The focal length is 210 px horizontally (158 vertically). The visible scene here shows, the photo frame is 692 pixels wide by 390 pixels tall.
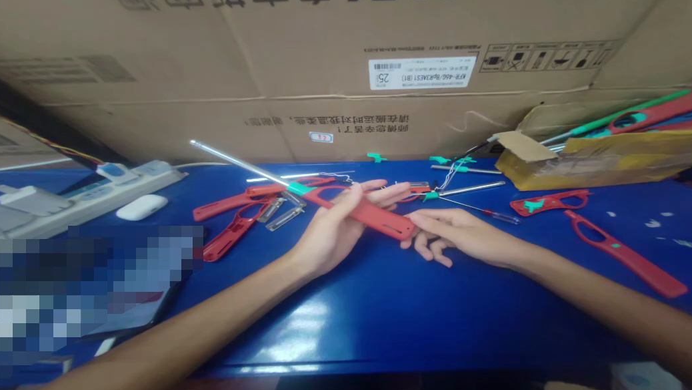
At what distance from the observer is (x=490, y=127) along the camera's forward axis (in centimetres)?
34.9

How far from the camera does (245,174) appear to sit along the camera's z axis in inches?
19.71

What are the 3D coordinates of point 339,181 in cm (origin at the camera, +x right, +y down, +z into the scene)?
(-1.2, -3.5, 41.4)

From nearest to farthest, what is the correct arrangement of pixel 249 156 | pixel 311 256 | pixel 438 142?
pixel 311 256 < pixel 438 142 < pixel 249 156

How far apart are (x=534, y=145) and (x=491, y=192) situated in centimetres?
11.5

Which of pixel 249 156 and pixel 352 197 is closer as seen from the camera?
pixel 352 197

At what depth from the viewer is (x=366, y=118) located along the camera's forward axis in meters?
0.359

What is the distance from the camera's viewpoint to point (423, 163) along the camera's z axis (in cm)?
43.4

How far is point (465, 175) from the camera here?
0.378m

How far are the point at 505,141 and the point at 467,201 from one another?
0.141m

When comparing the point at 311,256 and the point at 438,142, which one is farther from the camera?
the point at 438,142

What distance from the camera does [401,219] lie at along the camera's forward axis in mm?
249

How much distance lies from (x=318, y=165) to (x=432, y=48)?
0.317m

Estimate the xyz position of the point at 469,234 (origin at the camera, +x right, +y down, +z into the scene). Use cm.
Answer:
(13.5, 5.8, 22.0)

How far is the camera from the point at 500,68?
0.254 metres

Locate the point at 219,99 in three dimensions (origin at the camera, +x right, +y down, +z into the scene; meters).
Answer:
(-0.197, -0.200, 0.361)

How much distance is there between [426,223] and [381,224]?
52 mm

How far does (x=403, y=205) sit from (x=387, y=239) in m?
0.102

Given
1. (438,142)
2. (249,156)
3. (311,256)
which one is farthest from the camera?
(249,156)

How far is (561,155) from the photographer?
10.33 inches

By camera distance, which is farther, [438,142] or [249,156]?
[249,156]

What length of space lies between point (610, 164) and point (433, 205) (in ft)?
0.912

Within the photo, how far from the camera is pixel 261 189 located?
401 mm
